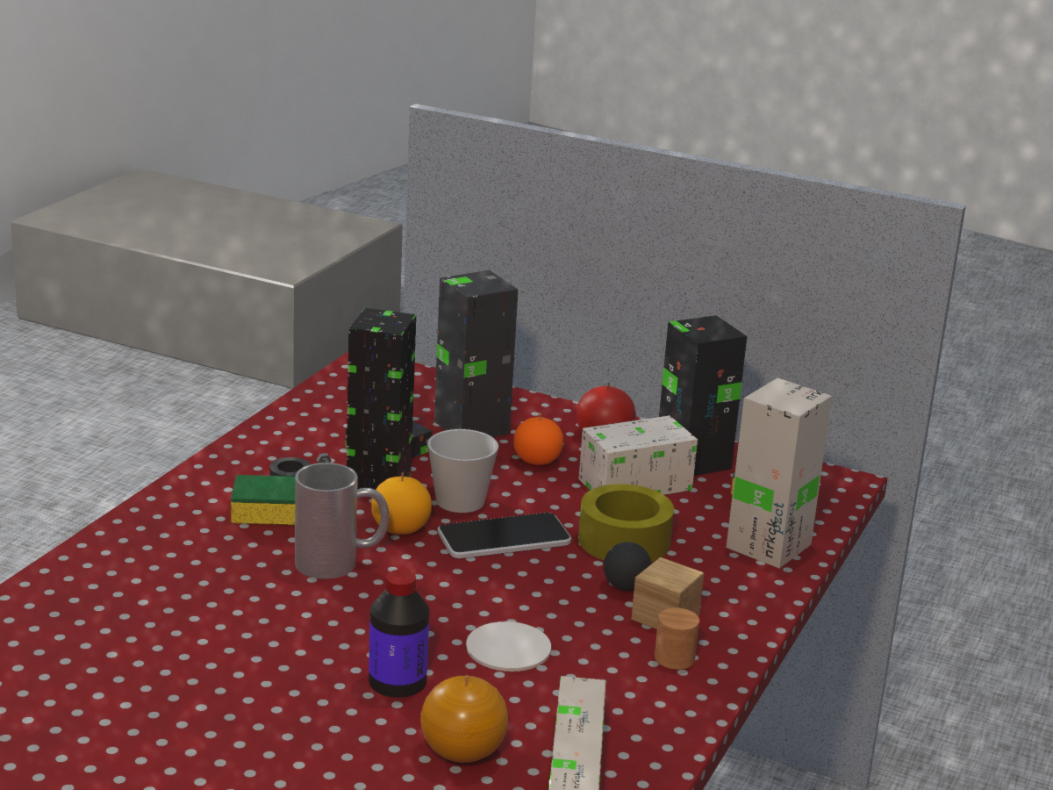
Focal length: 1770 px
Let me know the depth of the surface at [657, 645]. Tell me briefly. 1.86 metres or so.
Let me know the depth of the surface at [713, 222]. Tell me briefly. 2.46 metres or so.
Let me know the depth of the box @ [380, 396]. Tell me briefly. 2.11 metres or so.
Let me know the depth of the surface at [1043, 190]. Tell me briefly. 4.98 metres or so.
